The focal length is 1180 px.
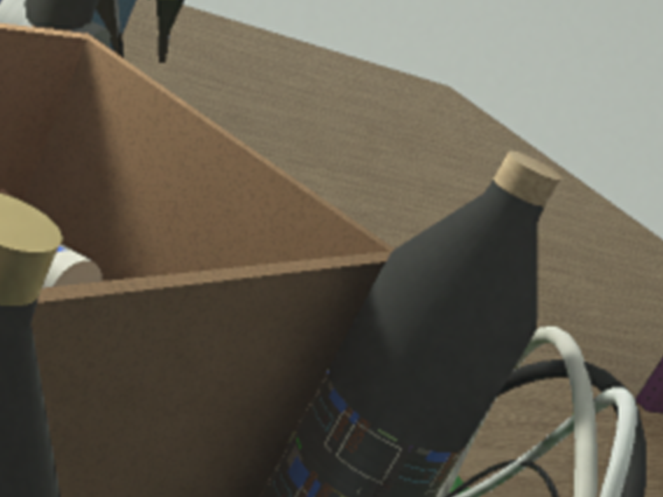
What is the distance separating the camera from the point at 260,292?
23.22 inches

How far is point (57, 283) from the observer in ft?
2.12

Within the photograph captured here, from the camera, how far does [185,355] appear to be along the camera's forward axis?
0.57 m

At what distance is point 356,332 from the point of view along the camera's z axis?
0.66 metres

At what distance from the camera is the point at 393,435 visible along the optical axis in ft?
2.11

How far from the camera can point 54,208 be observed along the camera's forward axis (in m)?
0.85

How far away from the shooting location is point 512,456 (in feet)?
9.20

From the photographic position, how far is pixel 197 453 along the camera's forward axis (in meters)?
0.64

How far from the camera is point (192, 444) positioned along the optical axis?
24.71 inches
